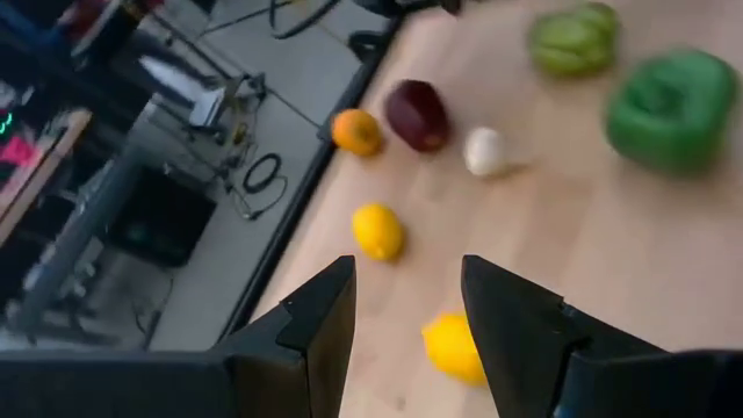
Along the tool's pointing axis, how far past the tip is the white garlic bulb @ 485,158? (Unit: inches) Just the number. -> 10.3
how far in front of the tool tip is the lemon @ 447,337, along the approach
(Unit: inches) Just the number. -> 5.6
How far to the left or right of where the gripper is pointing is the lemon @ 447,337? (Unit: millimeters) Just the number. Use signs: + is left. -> -45
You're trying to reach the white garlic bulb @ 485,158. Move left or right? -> right
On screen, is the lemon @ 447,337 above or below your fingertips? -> below
